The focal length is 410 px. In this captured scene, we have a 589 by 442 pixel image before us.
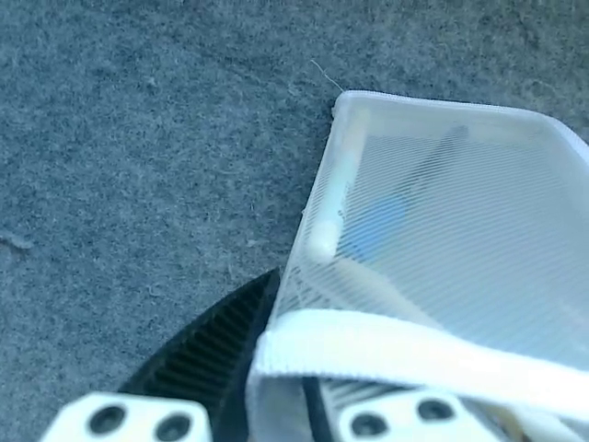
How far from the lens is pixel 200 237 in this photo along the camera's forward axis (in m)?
0.266

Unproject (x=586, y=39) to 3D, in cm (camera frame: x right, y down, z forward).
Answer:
(17.6, -11.1, 24.9)

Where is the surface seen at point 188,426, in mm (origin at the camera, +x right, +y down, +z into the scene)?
(-18, 35, 71)

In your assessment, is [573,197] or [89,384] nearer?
[573,197]

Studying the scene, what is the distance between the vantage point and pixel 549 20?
0.249 meters

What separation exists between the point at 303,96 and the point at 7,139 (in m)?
0.189

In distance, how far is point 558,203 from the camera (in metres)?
0.226

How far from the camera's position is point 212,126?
0.260 meters

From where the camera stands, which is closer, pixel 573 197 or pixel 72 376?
pixel 573 197

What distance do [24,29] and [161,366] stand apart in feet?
0.871

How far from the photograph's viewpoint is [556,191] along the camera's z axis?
22.9cm

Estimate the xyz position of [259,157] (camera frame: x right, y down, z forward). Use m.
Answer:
(-0.023, -0.040, 0.261)

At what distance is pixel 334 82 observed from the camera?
0.255 metres

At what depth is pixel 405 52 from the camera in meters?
0.253

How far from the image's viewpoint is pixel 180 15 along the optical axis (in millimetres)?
254

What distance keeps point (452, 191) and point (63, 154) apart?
0.239m

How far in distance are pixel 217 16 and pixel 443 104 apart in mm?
145

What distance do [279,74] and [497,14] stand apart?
0.443 feet

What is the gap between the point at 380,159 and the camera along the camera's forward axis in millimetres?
244

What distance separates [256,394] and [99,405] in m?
0.033
